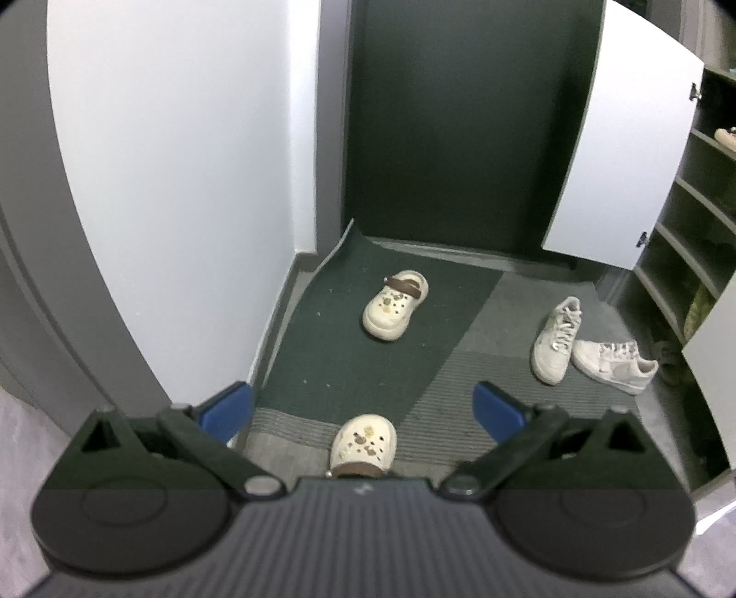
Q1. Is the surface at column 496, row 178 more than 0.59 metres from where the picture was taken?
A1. yes

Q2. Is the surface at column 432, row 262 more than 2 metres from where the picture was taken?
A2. no

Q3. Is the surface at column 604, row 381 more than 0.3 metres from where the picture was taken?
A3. yes

